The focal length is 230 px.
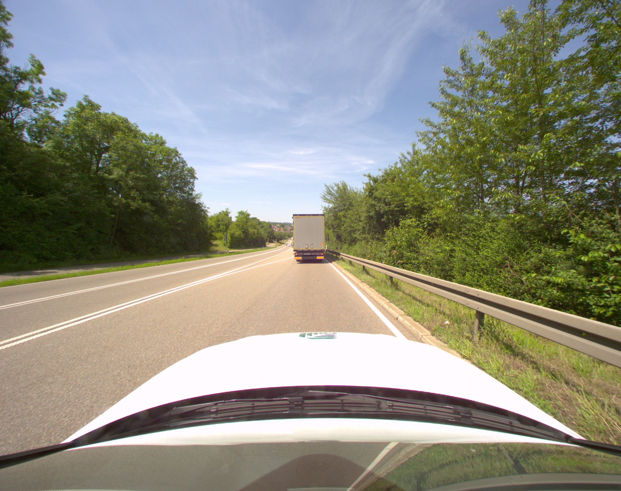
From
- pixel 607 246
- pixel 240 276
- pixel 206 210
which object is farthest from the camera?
pixel 206 210

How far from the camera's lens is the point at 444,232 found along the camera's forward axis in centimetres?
831

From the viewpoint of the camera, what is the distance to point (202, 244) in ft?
154

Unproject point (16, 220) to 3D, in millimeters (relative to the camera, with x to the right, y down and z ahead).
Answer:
(-21037, -1637, 16402)

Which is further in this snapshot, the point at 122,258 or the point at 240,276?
the point at 122,258

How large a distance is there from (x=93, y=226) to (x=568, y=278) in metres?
31.2

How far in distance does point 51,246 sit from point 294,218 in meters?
18.3

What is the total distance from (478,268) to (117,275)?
51.0 ft

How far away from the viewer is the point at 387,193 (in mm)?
15029

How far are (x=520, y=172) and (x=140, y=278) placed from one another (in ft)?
46.9

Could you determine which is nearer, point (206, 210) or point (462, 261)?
point (462, 261)

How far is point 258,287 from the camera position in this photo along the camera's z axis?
27.1ft

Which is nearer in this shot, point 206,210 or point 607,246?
point 607,246

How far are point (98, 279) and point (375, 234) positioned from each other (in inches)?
650

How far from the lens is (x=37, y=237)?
16.9 meters

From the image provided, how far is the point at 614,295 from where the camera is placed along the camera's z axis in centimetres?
347

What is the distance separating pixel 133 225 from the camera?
2651 cm

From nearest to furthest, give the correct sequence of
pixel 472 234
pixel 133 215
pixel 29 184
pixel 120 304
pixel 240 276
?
1. pixel 120 304
2. pixel 472 234
3. pixel 240 276
4. pixel 29 184
5. pixel 133 215

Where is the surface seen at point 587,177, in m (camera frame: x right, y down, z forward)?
(5.27, -1.28, 4.49)

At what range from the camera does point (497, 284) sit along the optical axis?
589 cm

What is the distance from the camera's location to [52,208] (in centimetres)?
1803

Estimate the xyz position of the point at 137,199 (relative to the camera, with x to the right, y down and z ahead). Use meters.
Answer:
(-18.77, -4.69, 24.54)

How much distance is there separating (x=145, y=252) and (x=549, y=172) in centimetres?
3500
